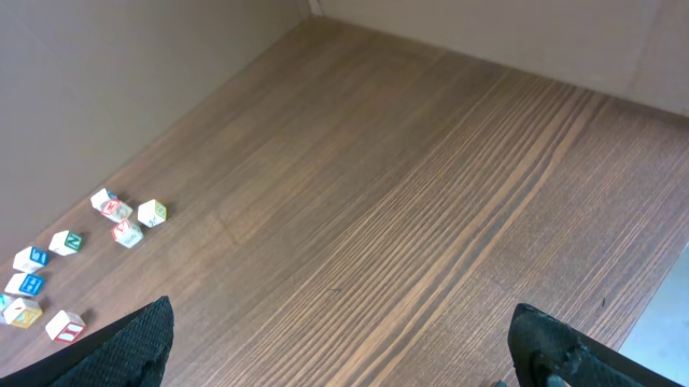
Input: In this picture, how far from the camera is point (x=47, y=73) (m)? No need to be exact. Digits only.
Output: 0.56
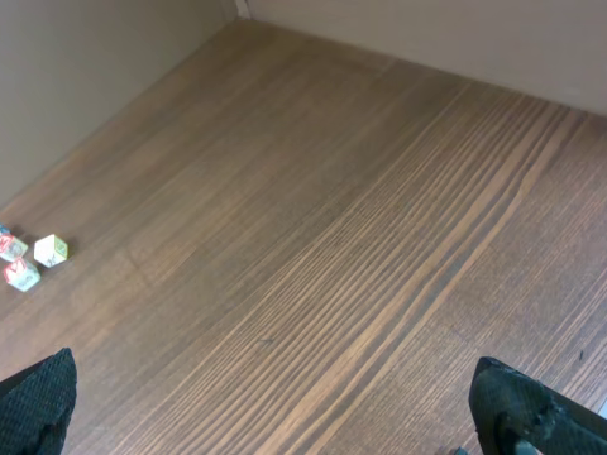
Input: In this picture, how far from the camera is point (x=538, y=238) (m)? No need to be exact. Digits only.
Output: 0.42
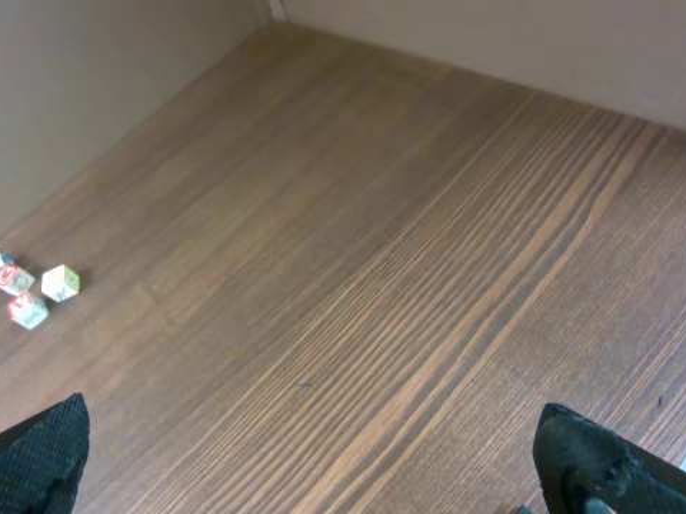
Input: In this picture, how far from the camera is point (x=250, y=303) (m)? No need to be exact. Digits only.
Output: 0.49
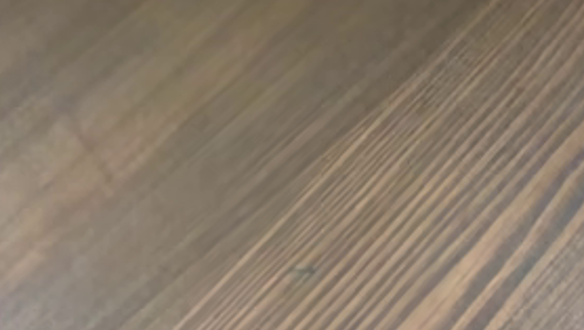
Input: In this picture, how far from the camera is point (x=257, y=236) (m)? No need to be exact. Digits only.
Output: 0.46
